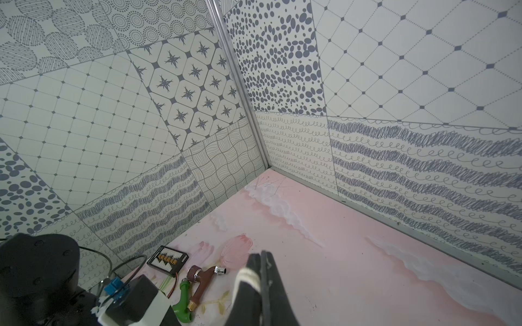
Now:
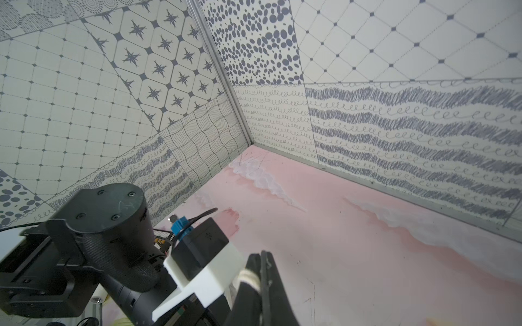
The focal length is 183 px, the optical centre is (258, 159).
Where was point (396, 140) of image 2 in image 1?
[427, 182]
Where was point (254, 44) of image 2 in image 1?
[279, 75]
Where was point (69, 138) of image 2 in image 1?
[102, 154]
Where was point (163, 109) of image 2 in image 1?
[188, 130]
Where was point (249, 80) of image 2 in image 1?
[271, 107]
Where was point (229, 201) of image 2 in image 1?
[243, 226]
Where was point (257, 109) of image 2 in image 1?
[277, 135]
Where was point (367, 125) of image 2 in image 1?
[394, 164]
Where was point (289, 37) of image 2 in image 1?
[314, 72]
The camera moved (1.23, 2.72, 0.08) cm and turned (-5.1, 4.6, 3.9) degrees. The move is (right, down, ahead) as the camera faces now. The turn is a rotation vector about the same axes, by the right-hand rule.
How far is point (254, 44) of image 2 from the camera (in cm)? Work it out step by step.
Match in image 1: (279, 75)
Lens distortion: small, but non-square pixels can throw off triangulation
Depth ≈ 55.6 cm
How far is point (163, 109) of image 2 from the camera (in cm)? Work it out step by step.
Match in image 1: (188, 130)
Lens distortion: small
Corrected for the turn = (188, 130) rotated by (5.1, -4.6, -3.9) degrees = (167, 117)
Disparity in y = 117 − 109 = 8 px, too small to triangulate
Depth ≈ 66.4 cm
